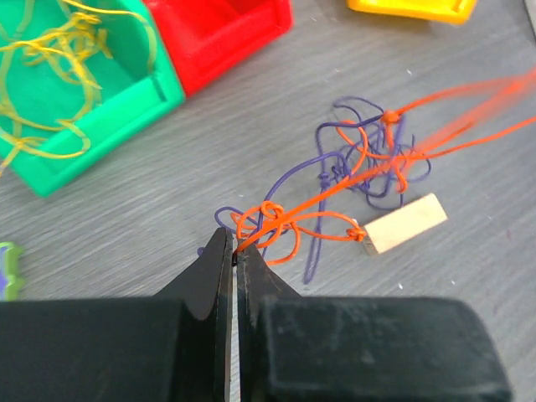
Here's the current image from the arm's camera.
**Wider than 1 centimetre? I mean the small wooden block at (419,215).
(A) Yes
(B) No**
A

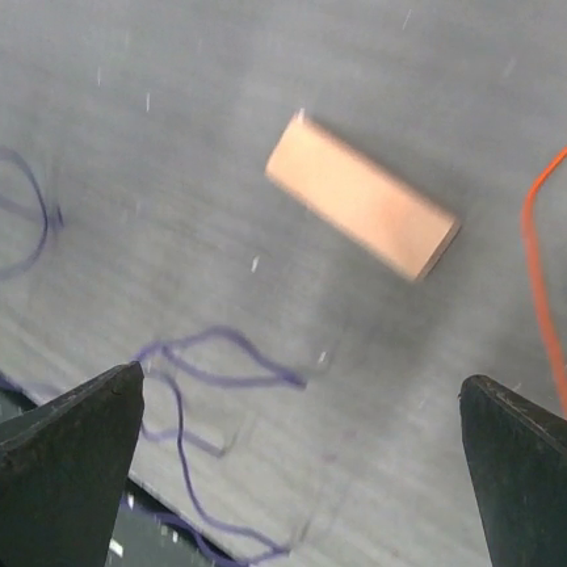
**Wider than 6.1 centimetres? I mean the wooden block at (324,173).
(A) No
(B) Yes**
A

